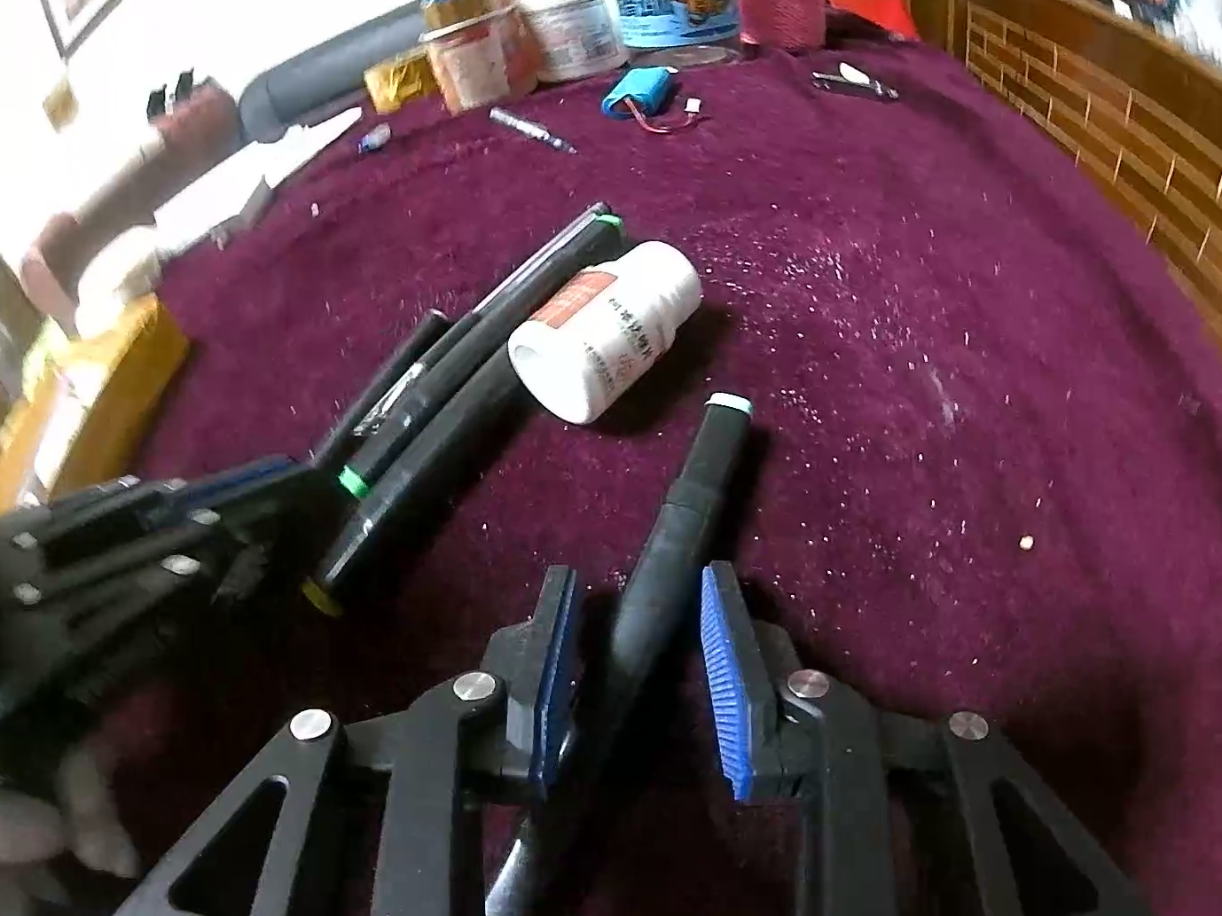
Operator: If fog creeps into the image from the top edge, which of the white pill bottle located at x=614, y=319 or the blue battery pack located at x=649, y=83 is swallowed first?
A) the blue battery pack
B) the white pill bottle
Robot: A) the blue battery pack
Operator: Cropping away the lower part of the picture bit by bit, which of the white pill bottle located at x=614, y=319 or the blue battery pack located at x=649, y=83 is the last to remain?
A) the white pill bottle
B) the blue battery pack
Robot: B) the blue battery pack
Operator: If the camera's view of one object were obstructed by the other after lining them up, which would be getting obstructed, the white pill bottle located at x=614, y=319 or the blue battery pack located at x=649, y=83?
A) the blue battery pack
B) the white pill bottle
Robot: A) the blue battery pack
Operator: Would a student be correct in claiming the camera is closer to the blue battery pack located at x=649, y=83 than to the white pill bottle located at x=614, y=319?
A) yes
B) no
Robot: B) no
